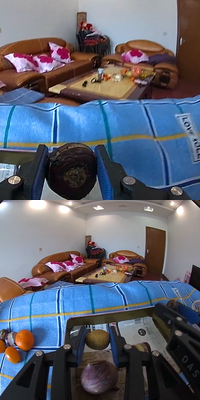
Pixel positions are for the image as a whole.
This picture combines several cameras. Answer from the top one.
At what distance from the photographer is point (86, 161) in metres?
0.103

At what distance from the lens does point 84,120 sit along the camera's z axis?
0.250 metres

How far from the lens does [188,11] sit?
310.7 centimetres

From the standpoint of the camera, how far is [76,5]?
3892mm

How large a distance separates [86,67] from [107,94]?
1.733 m

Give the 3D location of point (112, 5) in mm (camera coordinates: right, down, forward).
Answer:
(419, -2421, 3695)

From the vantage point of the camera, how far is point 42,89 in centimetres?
196.9

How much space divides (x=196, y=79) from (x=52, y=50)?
3.432 metres

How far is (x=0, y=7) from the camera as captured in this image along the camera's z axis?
77.95 inches

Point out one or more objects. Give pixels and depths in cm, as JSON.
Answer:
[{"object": "dark purple fruit", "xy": [73, 170], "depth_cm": 9.8}]

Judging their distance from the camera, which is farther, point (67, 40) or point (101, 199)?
point (67, 40)

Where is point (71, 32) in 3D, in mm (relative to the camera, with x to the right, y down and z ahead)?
(-682, -1742, 3868)

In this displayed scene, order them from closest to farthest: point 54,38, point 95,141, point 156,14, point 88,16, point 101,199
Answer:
point 101,199, point 95,141, point 54,38, point 156,14, point 88,16

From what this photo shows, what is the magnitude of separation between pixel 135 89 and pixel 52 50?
6.200ft

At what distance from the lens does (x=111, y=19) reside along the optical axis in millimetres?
3828

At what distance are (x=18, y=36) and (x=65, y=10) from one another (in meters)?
1.588

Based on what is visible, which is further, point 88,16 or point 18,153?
point 88,16

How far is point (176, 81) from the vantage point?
279.5cm
